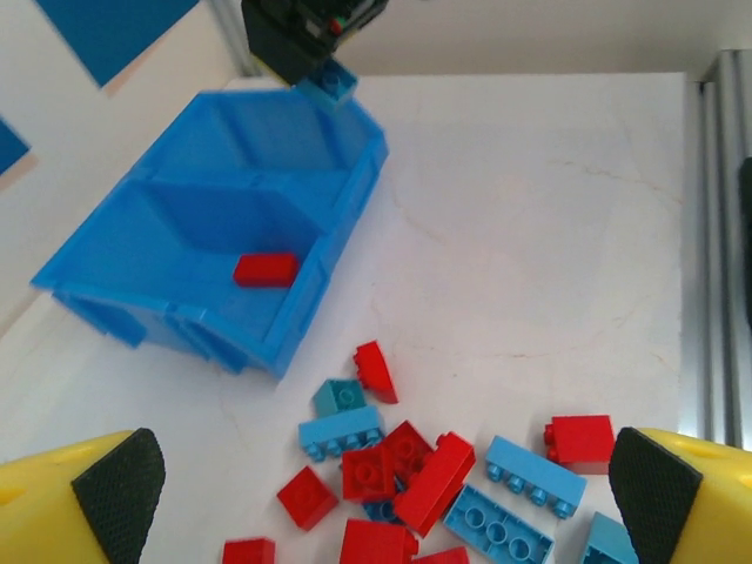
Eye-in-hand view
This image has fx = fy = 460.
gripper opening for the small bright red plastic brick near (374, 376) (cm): 2.4
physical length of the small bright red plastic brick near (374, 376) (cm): 4.8
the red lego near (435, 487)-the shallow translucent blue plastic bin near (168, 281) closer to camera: red lego
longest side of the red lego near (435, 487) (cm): 6.2
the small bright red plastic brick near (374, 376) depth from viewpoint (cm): 37.5
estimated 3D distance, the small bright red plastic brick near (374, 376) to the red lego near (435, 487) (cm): 10.7
